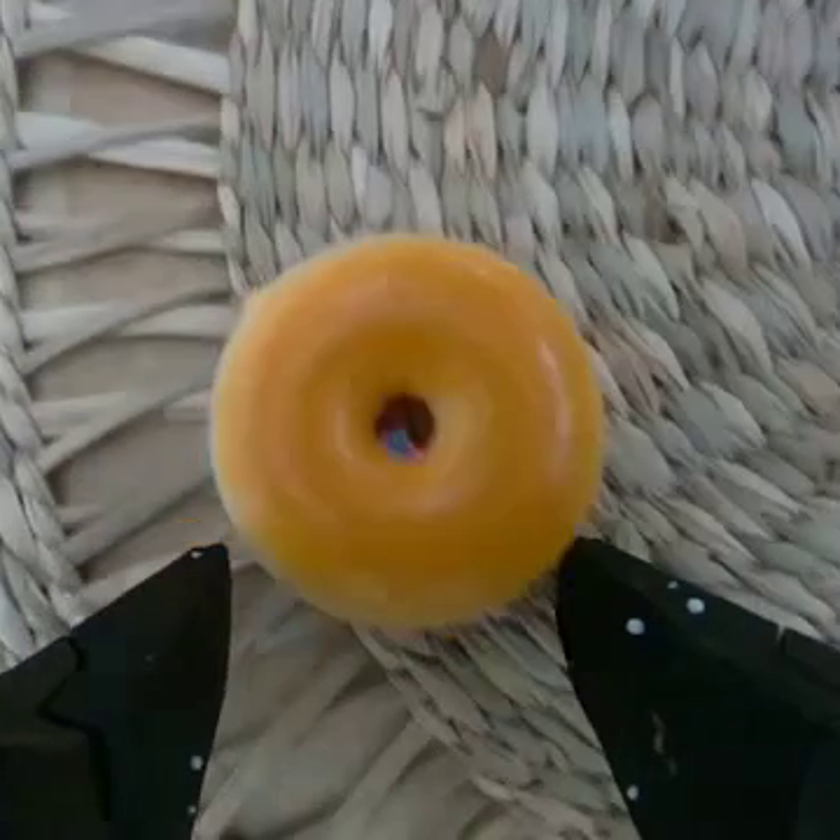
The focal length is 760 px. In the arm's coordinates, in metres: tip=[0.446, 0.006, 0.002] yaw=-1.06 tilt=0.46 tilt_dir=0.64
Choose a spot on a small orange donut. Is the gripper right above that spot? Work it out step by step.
Small orange donut: pixel (409, 432)
Spot straight below the gripper: (388, 560)
Gap right in the picture ~ 0.003 m
Gap up in the picture ~ 0.017 m
Picture right, in the arm's axes = (cos(yaw), sin(yaw)) = (cos(-1.06), sin(-1.06)) = (0.489, -0.872)
Picture up, in the arm's axes = (-sin(yaw), cos(yaw)) = (0.872, 0.489)
Move = gap right * picture right + gap up * picture up = 0.003 * (0.489, -0.872) + 0.017 * (0.872, 0.489) = (0.016, 0.006) m
Target = tip + move = (0.446, 0.006) + (0.016, 0.006) = (0.462, 0.012) m
Length of the move = sqrt(0.016**2 + 0.006**2) = 0.017 m
Lined up (within 0.02 m)? 0.017 < 0.02, so yes
